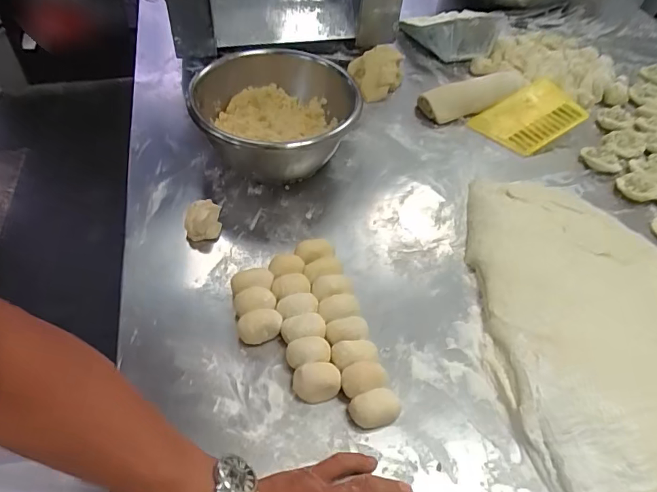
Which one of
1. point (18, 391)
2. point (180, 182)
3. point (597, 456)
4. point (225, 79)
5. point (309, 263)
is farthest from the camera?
point (225, 79)

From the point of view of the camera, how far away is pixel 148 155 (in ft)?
2.359

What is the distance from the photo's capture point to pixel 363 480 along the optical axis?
15.84 inches

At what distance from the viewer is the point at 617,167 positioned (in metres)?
0.777

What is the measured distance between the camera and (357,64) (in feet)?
2.852

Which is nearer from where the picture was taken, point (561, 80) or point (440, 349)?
point (440, 349)

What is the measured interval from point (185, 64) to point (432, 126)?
482 mm

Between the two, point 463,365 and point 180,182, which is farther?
point 180,182

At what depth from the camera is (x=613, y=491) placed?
426 mm

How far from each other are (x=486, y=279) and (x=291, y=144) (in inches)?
11.66

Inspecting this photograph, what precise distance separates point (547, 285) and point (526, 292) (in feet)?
0.080

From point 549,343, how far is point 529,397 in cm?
6.5

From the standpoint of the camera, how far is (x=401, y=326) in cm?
55.4

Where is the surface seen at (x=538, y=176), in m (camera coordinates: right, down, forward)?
(0.321, -0.107, 0.752)

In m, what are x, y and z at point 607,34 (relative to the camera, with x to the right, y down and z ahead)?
(0.648, -0.497, 1.156)

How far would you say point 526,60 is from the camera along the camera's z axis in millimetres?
940

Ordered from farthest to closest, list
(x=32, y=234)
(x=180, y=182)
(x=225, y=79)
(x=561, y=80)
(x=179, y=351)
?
(x=32, y=234) → (x=561, y=80) → (x=225, y=79) → (x=180, y=182) → (x=179, y=351)

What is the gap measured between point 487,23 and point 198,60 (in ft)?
1.936

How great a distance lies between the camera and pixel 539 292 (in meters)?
0.552

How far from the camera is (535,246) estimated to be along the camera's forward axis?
59.5 cm

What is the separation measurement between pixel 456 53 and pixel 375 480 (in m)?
0.854

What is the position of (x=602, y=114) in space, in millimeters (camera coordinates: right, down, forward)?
(488, -237, 885)
